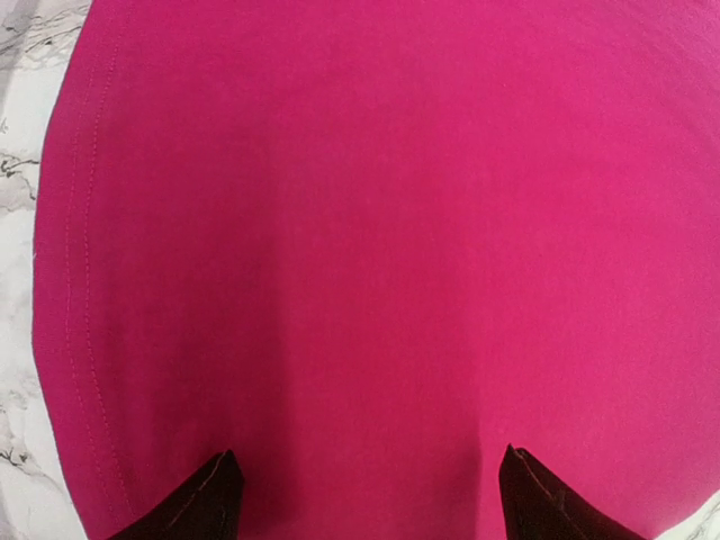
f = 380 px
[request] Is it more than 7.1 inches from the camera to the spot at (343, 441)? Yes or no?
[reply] No.
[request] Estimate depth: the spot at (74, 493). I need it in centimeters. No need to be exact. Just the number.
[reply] 8
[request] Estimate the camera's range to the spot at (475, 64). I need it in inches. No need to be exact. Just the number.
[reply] 5
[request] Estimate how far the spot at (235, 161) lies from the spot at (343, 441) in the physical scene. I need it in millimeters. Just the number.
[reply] 87
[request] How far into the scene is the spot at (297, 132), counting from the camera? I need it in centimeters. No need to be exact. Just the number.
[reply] 11
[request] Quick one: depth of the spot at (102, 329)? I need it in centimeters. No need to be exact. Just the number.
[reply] 9
